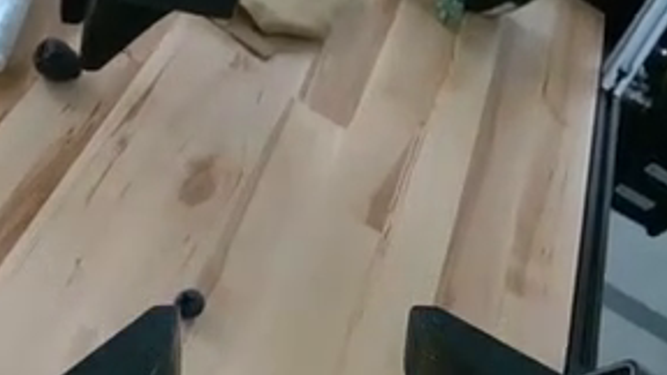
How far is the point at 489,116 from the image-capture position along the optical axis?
1.937 ft

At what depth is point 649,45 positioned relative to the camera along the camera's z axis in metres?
0.688

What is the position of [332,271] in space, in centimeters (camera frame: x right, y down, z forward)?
(-0.2, 5.0, 44.5)

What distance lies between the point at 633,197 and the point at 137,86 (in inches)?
24.81

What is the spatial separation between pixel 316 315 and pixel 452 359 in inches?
13.36

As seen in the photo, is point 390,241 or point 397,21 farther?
point 397,21

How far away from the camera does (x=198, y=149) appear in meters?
0.447

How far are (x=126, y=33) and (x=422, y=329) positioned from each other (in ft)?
0.920

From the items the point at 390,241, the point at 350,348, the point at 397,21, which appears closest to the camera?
the point at 350,348

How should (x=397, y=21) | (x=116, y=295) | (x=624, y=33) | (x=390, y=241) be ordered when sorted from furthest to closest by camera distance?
(x=624, y=33)
(x=397, y=21)
(x=390, y=241)
(x=116, y=295)

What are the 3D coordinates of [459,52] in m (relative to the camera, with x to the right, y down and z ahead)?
(0.098, -0.107, 0.617)

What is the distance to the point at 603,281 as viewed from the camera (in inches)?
21.60

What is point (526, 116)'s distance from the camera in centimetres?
61.1

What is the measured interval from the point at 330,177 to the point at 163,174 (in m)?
0.111

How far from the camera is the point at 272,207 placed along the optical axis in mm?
450

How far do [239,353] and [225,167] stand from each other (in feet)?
0.383

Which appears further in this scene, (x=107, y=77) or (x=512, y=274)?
(x=512, y=274)

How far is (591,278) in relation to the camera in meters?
0.544

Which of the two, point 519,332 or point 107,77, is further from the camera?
point 519,332

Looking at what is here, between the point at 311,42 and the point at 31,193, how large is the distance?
24.0 cm

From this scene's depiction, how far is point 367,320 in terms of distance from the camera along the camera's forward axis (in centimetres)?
43.8

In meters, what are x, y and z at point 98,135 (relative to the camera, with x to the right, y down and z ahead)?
(-0.135, -0.030, 0.419)

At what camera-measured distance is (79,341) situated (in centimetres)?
35.2
